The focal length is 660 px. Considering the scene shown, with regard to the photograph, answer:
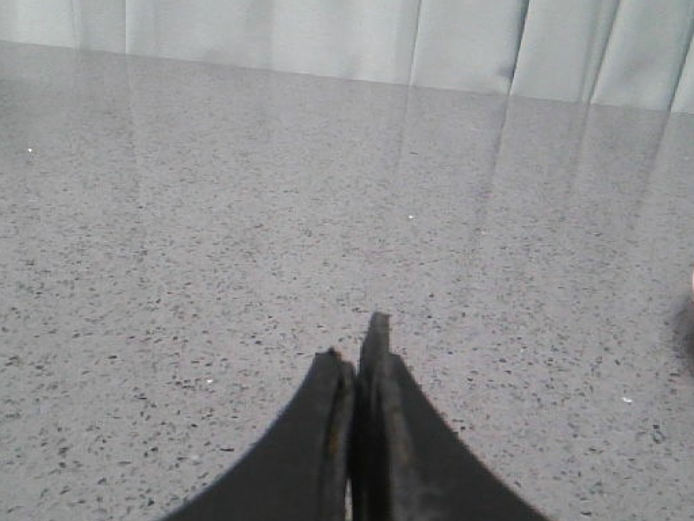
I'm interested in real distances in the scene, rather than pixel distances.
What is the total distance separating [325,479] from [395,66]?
2.366 feet

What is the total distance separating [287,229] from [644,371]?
0.645ft

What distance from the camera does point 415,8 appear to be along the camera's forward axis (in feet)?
2.377

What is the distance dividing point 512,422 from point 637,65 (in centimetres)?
64.7

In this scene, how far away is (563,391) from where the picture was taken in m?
0.261

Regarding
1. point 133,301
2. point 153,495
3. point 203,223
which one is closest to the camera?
point 153,495

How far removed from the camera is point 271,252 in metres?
0.346

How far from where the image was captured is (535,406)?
0.251m

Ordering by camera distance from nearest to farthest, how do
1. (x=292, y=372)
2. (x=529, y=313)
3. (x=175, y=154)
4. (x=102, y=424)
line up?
(x=102, y=424) < (x=292, y=372) < (x=529, y=313) < (x=175, y=154)

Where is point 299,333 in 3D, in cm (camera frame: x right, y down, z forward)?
(-2.0, 3.1, 28.0)

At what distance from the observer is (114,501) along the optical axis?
0.640 ft

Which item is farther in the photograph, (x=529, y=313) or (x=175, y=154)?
(x=175, y=154)

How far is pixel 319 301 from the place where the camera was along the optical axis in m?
0.306

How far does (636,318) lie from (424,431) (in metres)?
0.262

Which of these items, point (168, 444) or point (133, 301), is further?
point (133, 301)

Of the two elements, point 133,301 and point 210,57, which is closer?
point 133,301

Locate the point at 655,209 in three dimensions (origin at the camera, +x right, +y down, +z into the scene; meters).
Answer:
(0.217, -0.036, 0.462)

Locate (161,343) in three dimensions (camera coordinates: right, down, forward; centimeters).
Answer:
(-7.3, 3.3, 26.6)

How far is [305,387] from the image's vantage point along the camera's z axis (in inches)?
4.22

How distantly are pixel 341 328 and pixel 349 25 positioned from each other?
0.533 metres

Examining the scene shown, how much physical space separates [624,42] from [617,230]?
0.417 metres

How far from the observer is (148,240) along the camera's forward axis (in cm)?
34.6

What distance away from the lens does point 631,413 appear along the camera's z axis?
0.252 m
